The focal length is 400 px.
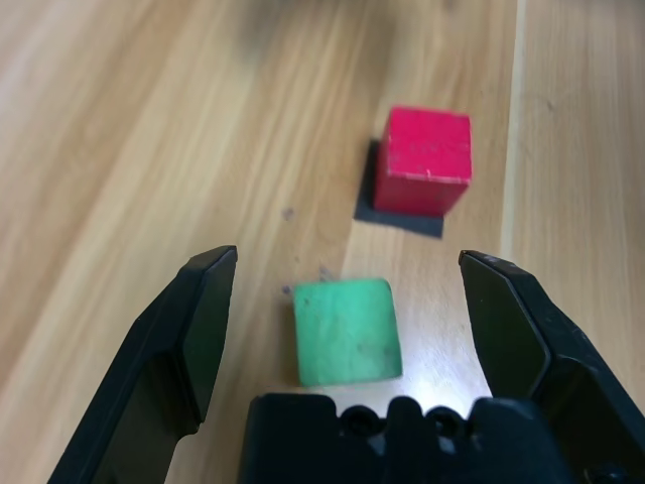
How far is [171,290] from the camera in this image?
0.299 ft

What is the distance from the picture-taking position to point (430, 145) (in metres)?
0.187

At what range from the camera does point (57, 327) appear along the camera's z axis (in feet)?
0.622

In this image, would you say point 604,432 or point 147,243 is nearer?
point 604,432

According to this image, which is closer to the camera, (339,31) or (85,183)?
(85,183)

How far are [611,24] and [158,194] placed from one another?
32.3cm

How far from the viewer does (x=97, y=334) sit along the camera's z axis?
18.9 centimetres

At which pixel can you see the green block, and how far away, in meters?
(346, 332), 0.154 meters

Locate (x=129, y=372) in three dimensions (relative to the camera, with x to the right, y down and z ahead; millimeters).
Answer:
(-35, 23, 71)

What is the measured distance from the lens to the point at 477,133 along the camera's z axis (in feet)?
0.784

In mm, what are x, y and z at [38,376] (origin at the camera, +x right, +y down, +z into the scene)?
(-130, 60, 181)

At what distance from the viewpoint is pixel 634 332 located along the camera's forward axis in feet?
0.642

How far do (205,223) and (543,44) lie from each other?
25.3 centimetres

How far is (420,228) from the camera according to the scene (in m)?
0.215

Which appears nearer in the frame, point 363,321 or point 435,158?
point 363,321

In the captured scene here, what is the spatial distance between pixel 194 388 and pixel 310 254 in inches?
5.11

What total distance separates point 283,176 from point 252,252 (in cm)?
4.8

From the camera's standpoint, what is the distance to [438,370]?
7.38 inches
